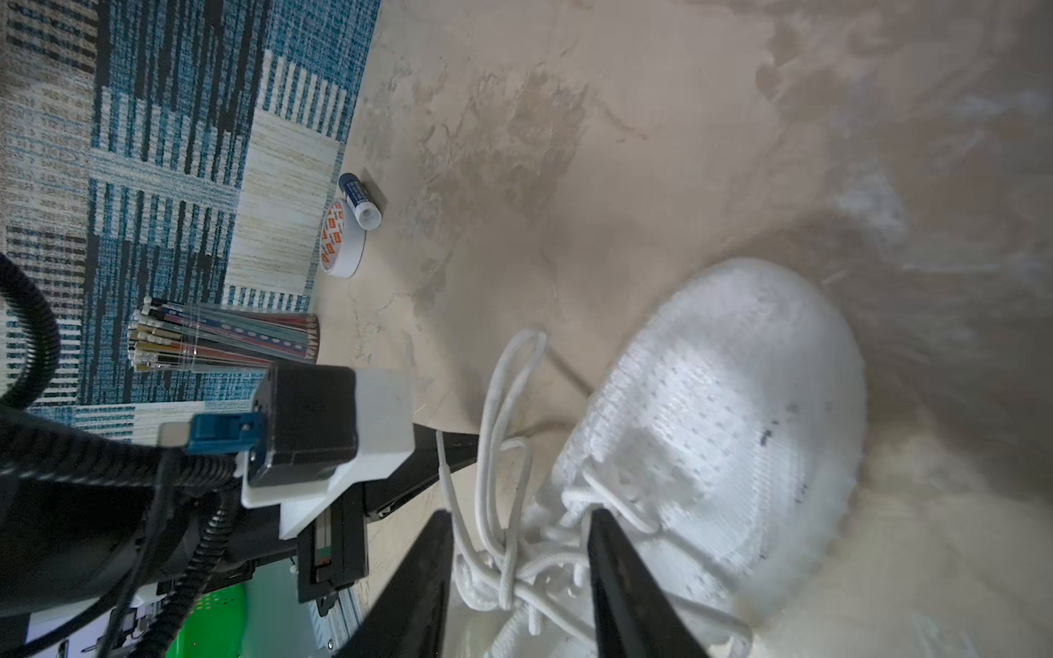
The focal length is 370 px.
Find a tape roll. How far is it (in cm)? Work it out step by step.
Pixel: (341, 245)
Edges: (336, 276), (348, 205)
Size in pixels = √((348 - 336)² + (276 - 205)²) = 72 px
Real size ≈ 8.1 cm
Distance from the camera = focal length · real size / size in pixels = 370 · 8.1 / 72 = 41.6 cm
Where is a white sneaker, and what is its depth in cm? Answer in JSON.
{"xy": [714, 444], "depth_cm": 12.9}
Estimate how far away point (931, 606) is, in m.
0.11
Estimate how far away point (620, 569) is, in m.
0.07
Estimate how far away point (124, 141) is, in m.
0.45
